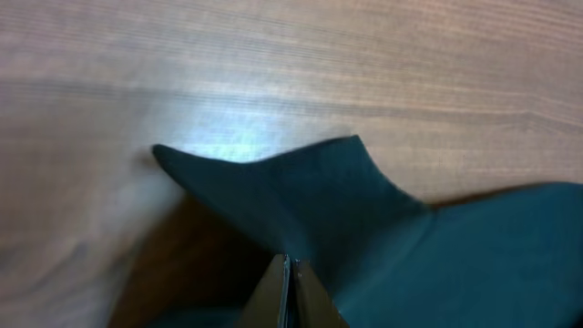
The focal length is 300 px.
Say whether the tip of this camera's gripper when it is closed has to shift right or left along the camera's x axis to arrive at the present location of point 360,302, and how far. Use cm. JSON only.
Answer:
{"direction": "right", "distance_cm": 5.6}

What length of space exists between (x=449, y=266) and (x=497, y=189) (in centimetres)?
11.1

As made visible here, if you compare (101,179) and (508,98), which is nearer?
(101,179)

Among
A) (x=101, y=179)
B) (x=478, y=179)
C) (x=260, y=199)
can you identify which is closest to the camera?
(x=101, y=179)

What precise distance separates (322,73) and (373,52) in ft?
0.189

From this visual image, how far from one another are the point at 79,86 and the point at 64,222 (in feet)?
0.253

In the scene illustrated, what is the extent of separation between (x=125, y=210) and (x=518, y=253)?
0.389m

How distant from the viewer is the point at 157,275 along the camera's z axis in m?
0.180

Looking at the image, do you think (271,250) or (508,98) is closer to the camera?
(271,250)

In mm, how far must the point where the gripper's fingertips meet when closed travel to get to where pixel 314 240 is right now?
132

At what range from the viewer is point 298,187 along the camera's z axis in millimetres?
219

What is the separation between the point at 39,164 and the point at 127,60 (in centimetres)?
7.5

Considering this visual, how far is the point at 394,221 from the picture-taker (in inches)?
10.01

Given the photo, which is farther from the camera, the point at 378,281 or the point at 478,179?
the point at 478,179

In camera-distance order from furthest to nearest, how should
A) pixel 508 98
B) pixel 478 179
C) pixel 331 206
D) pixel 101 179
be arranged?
pixel 508 98 > pixel 478 179 > pixel 331 206 > pixel 101 179

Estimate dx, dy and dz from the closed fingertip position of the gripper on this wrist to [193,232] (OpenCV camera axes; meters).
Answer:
(-0.062, 0.010, 0.094)

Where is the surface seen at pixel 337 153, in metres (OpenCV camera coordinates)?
(0.036, -0.009, 0.235)

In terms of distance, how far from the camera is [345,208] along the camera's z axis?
235mm

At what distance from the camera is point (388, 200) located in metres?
0.253

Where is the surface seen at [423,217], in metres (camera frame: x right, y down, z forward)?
(0.120, 0.048, 0.271)

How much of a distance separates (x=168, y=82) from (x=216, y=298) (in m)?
0.143

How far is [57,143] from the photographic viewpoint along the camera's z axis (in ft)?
0.530

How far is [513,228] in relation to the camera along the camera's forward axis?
32.6cm

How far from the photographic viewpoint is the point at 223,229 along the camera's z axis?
19.8 centimetres

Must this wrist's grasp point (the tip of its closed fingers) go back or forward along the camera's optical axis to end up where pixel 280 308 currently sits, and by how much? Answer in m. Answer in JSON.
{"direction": "back", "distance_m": 0.033}

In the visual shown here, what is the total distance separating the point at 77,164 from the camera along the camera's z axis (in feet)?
0.542

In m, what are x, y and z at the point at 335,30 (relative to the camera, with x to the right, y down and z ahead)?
(0.036, -0.110, 0.241)
